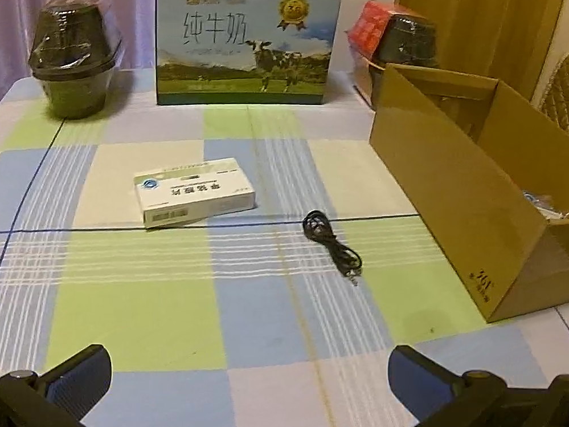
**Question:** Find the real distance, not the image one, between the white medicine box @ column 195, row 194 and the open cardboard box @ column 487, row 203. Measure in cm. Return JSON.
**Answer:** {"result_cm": 29.5}

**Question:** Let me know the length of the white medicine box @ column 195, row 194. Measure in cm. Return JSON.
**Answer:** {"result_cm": 12.3}

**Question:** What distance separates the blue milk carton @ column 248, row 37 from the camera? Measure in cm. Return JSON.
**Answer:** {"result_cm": 58.2}

